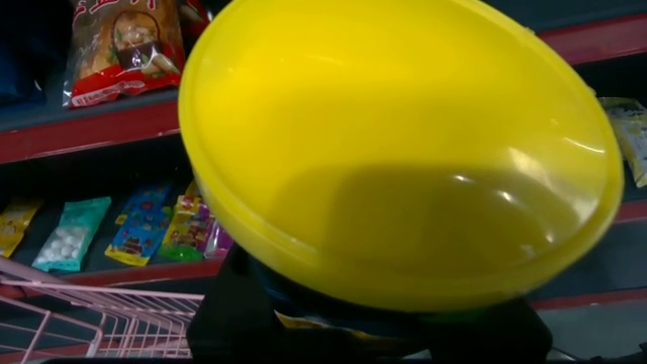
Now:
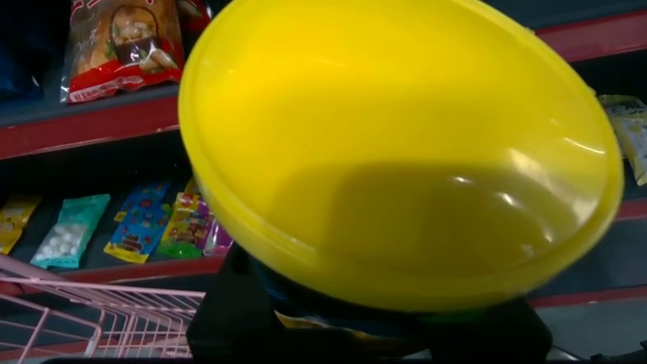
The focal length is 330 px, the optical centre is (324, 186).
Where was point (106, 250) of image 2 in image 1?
[107, 253]
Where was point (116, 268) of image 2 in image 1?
[117, 271]
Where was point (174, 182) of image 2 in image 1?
[175, 185]
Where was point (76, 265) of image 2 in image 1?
[77, 268]
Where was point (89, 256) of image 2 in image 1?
[90, 259]
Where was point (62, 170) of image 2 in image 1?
[63, 173]
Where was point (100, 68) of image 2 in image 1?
[102, 72]
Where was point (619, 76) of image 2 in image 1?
[618, 78]
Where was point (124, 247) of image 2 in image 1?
[125, 250]
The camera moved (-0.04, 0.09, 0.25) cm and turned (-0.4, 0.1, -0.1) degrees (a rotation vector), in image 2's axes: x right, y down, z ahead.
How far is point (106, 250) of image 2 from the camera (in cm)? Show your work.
In image 1: (107, 253)
Lens distortion: small
Without the rotation = (107, 253) rotated by (0.4, -0.1, 0.1) degrees = (106, 250)
Disparity in x = 106 - 106 = 0 px, too small to triangulate
Estimated depth ≈ 72.9 cm
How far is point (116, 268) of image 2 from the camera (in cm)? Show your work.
In image 1: (117, 271)
Lens distortion: small
Without the rotation = (117, 271) rotated by (0.4, -0.1, 0.1) degrees = (116, 268)
Disparity in x = 116 - 116 = 0 px, too small to triangulate
Estimated depth ≈ 74.1 cm
